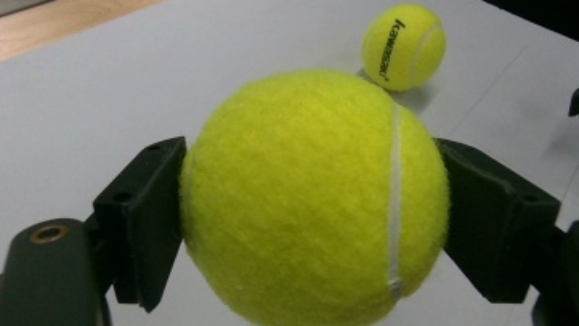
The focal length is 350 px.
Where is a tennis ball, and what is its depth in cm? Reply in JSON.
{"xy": [404, 40], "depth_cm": 25.9}
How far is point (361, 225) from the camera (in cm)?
7.1
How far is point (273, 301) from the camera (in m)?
0.078
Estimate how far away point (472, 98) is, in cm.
31.6
